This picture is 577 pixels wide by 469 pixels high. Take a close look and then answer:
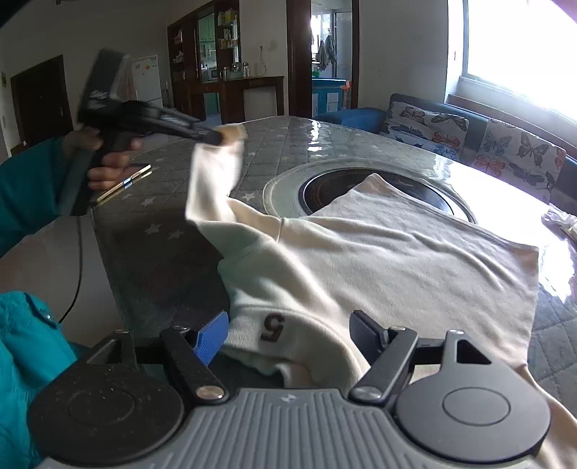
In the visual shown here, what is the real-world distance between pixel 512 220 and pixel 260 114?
3.123m

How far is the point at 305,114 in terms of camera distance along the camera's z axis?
8.984 feet

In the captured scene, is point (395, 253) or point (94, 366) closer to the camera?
point (94, 366)

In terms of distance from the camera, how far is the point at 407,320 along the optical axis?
0.193 m

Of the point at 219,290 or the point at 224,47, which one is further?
the point at 224,47

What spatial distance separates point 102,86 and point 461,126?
6.346ft

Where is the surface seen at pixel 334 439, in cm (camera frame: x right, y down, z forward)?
(0.9, 3.7, 4.2)

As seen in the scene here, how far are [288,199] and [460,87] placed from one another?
99.21 inches

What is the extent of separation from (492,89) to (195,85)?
371.7cm

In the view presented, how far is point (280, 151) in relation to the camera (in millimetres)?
536

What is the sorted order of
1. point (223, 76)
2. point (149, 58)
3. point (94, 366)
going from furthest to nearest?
point (149, 58) → point (223, 76) → point (94, 366)

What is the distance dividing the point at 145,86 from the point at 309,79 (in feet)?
9.424

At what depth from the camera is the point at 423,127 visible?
5.063 feet

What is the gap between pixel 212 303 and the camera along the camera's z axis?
219 mm

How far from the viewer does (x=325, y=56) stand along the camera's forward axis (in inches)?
132.05

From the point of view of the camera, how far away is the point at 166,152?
591 mm

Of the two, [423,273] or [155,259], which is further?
[155,259]

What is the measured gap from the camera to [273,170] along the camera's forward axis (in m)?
0.449

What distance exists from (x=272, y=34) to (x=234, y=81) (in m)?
0.707

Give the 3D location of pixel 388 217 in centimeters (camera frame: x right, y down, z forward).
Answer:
(12.7, -3.8, 32.3)

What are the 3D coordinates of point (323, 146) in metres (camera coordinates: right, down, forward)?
(0.077, -0.225, 0.562)

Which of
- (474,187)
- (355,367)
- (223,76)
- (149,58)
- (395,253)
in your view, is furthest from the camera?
(149,58)

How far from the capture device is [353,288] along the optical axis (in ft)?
0.731
